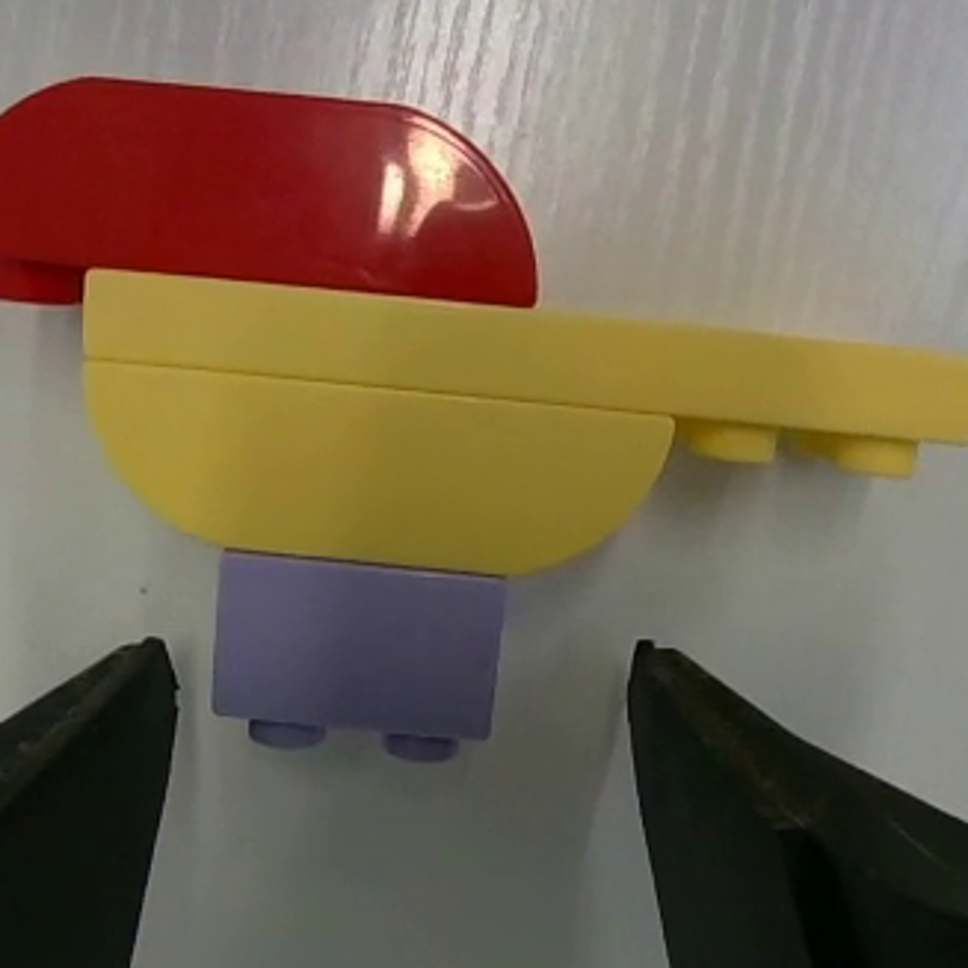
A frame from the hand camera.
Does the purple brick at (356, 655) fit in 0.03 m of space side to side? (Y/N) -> Y
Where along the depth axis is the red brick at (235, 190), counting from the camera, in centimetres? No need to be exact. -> 12 cm
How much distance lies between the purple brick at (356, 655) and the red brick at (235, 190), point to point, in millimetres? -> 51 mm
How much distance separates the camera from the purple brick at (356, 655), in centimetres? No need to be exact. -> 13 cm
